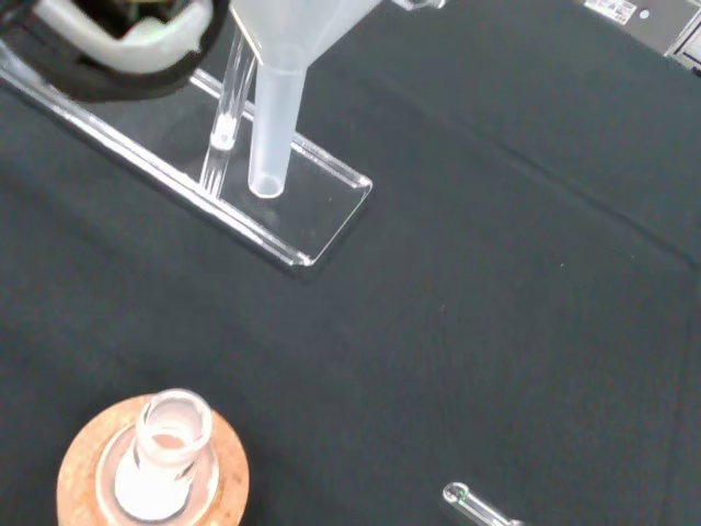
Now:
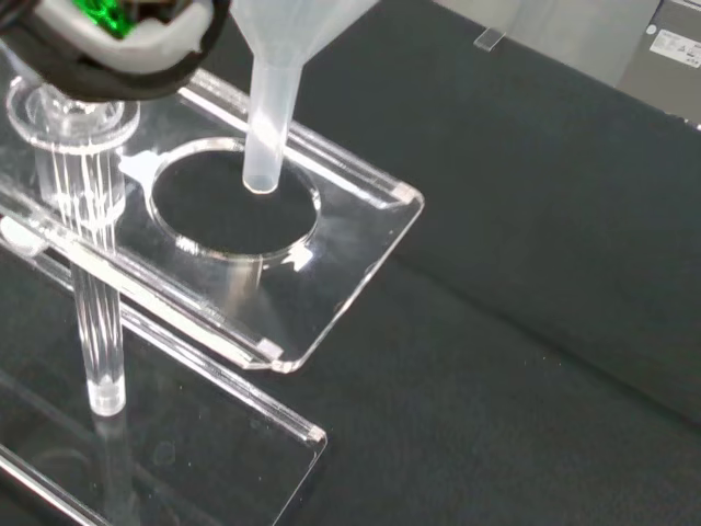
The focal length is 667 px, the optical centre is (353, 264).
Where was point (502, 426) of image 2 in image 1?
[486, 198]
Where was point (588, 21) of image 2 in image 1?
out of view
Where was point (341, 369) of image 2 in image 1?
[374, 150]
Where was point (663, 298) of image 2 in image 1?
[598, 138]
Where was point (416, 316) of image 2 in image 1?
[425, 125]
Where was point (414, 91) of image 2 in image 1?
out of view
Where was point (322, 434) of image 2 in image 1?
[368, 182]
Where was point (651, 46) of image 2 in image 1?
[585, 3]
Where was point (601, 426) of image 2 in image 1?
[553, 206]
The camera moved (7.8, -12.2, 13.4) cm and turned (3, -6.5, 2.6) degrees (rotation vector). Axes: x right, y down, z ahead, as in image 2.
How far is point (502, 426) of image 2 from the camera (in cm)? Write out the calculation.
Same point in image 1: (486, 198)
Lens distortion: small
With the camera's turn undone = (486, 198) rotated by (-3, 6.5, -2.6) degrees = (564, 224)
Parallax in y = 224 − 426 = -202 px
Pixels from centre = 224 − 264 = -40 px
Depth = (focal length × move down − pixels from centre × move ahead) / parallax = (667 × (-12.2) − (-40) × 13.4) / (-202) = (-8137.4 − (-536)) / (-202) = -7601.4 / (-202) = 37.6 cm
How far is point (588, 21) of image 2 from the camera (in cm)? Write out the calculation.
Same point in image 1: out of view, so can't triangulate
Depth ≈ 117.0 cm
